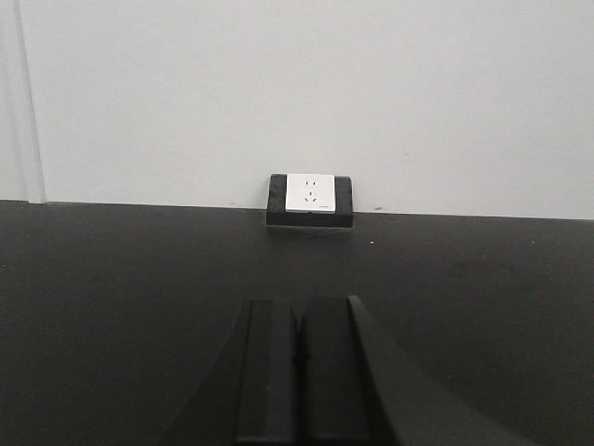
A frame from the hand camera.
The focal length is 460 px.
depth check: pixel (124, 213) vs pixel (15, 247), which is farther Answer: pixel (124, 213)
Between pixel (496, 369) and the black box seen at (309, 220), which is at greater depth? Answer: the black box seen at (309, 220)
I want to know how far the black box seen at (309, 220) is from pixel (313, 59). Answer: about 272 mm
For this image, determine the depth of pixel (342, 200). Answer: about 773 mm
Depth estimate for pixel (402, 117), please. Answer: about 794 mm
